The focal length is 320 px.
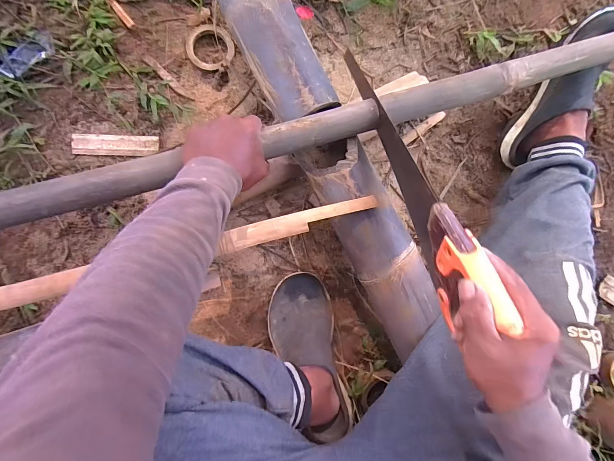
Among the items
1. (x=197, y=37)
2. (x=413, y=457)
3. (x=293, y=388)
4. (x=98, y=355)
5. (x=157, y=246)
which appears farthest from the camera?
(x=197, y=37)

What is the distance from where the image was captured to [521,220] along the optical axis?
491 mm

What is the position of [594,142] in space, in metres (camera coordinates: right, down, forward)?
(0.594, -0.182, 0.668)

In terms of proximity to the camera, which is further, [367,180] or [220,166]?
[367,180]

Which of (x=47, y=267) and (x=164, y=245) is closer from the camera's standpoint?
(x=164, y=245)

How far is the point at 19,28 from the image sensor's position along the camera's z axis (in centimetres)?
55.2

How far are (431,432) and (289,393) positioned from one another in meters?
0.169

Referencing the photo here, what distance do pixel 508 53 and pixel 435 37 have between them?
0.153 m

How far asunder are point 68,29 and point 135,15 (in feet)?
0.383

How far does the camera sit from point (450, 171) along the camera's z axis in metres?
0.634

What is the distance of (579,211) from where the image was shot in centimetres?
47.4

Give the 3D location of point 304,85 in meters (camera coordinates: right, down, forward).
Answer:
(-0.004, -0.202, 0.451)

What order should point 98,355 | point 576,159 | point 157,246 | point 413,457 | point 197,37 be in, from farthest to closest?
point 197,37 → point 576,159 → point 413,457 → point 157,246 → point 98,355

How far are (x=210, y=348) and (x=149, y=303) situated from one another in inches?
6.47

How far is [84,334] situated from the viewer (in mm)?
195

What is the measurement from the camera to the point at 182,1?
0.612 meters

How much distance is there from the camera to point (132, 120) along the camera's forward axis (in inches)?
22.69

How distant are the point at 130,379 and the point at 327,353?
35.8cm

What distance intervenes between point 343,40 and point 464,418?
2.151ft

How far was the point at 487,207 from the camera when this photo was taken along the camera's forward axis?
2.040 feet

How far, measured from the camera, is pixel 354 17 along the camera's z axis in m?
0.647

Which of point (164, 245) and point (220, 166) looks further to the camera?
point (220, 166)

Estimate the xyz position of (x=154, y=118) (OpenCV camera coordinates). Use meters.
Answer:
(-0.274, -0.200, 0.581)
